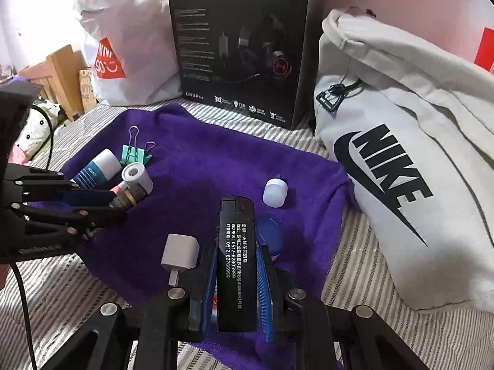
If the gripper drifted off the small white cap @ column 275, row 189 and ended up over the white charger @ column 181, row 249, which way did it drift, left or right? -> Left.
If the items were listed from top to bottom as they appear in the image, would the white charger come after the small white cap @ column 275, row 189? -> Yes.
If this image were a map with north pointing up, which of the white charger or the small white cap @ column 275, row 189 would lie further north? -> The small white cap.
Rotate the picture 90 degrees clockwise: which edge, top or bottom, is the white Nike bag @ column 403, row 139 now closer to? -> Bottom.
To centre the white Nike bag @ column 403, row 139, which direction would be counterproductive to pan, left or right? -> Left.
